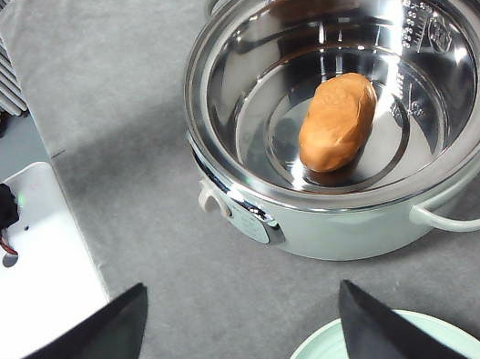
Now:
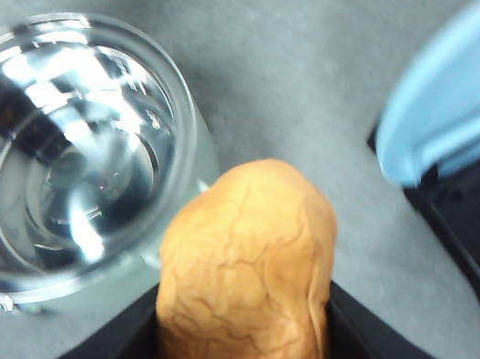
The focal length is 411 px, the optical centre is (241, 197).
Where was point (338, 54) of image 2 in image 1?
out of view
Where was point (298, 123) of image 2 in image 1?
out of view
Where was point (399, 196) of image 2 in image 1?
out of view
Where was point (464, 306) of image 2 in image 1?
out of view
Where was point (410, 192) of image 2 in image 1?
out of view
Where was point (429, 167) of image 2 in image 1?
out of view
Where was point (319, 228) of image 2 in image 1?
moved
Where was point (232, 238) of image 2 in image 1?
moved
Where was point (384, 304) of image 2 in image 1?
out of view
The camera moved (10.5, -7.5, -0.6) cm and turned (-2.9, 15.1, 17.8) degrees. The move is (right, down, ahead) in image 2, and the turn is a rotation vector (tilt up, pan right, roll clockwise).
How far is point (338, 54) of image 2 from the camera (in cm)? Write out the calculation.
Same point in image 1: out of view, so can't triangulate
Depth ≈ 47.5 cm
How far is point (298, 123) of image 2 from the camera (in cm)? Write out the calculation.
Same point in image 1: out of view, so can't triangulate
Depth ≈ 45.2 cm
